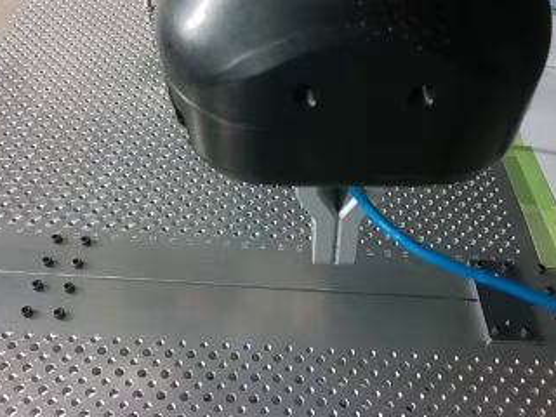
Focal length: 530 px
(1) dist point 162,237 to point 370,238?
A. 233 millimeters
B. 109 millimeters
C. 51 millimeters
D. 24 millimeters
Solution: A
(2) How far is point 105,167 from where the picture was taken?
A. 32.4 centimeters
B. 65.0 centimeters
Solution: B
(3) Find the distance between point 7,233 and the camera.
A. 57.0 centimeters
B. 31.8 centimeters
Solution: A
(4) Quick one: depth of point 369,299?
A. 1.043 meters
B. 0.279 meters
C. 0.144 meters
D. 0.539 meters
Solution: D
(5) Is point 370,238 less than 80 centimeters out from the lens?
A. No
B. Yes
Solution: B
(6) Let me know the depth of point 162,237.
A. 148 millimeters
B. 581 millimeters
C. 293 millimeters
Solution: B
